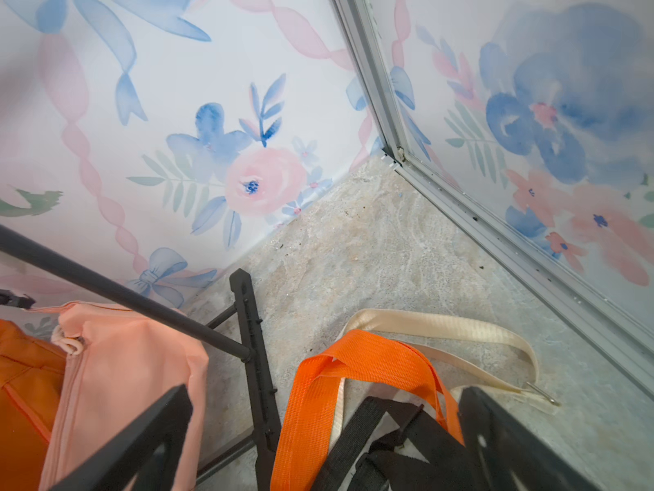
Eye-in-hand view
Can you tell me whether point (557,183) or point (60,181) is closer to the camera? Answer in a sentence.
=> Depth-wise, of point (557,183) and point (60,181), the nearer is point (557,183).
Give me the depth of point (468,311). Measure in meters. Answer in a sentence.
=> Relative to the camera, point (468,311) sits at a depth of 0.306 m.
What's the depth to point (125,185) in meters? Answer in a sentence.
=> The distance from the camera to point (125,185) is 0.414 m.
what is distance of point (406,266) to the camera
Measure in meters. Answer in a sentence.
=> The camera sees point (406,266) at a depth of 0.372 m.
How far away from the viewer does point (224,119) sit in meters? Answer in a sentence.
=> The camera's distance to point (224,119) comes out to 0.410 m.
